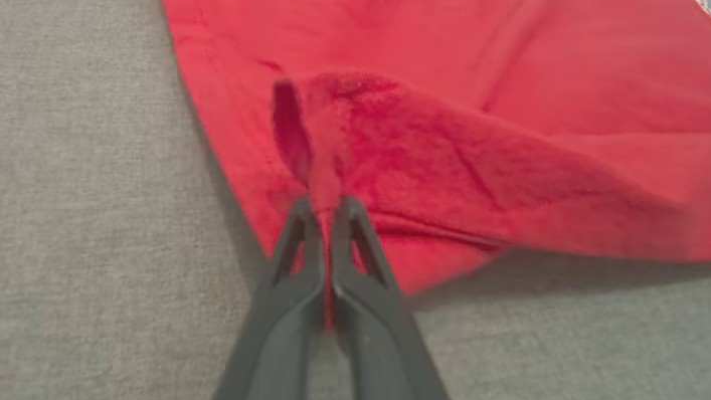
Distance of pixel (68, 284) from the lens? The camera is 126mm from pixel (68, 284).
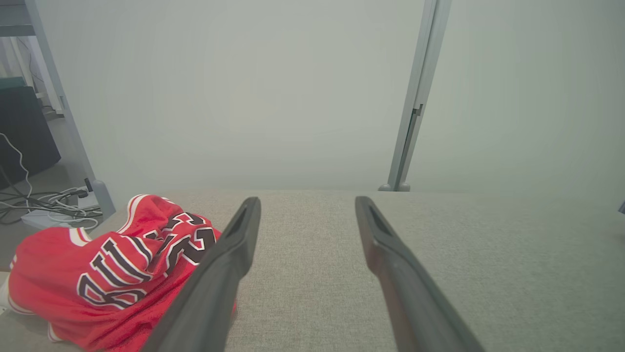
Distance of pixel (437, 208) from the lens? The camera is 446mm from pixel (437, 208).
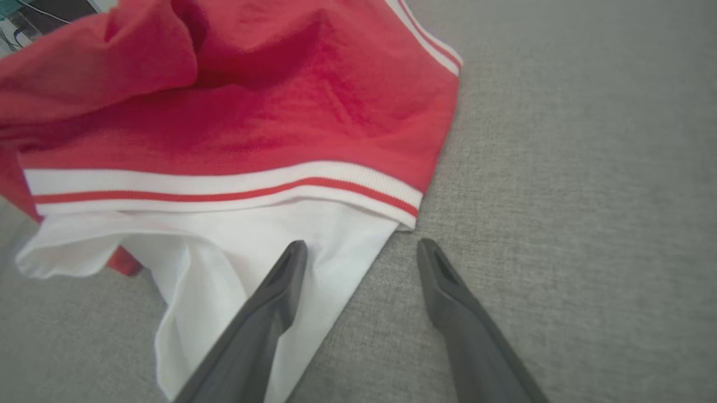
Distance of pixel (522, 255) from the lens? The camera is 89mm from pixel (522, 255).
